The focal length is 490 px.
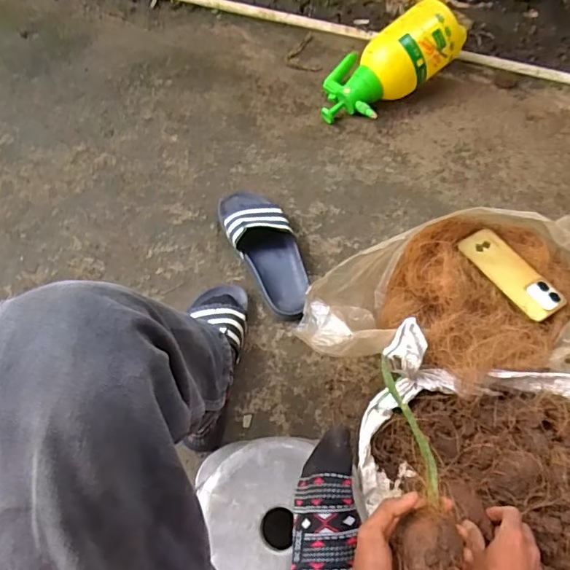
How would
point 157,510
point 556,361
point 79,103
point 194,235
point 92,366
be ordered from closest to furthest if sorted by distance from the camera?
point 92,366 → point 157,510 → point 556,361 → point 194,235 → point 79,103

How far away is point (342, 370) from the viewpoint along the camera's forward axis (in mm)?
764

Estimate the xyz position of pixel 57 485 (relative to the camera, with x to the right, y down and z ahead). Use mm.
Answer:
(-110, 97, 239)

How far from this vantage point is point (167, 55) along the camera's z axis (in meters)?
1.027

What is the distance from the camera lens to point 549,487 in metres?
0.633

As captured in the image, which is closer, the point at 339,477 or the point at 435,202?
the point at 339,477

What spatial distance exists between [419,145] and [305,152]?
0.729ft

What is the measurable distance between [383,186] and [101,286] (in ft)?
2.313

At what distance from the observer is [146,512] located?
283 mm

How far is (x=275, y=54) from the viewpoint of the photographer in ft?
3.448

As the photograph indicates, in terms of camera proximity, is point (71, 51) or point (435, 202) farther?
point (71, 51)

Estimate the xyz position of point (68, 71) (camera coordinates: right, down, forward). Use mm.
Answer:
(-440, -434, 1003)

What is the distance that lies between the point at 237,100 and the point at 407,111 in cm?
34.4

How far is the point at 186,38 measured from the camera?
1054 mm

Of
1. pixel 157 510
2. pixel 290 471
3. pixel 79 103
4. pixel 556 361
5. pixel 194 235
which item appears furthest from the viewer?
pixel 79 103

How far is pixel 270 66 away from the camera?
1.038 meters

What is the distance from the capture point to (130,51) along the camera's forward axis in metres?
1.029

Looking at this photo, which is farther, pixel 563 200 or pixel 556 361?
pixel 563 200

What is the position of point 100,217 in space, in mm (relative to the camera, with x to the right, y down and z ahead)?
(-327, -119, 876)

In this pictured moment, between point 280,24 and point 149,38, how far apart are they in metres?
0.283

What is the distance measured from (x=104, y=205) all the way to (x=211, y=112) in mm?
282

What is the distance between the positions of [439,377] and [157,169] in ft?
2.015

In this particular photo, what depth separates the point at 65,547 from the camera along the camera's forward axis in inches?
9.65
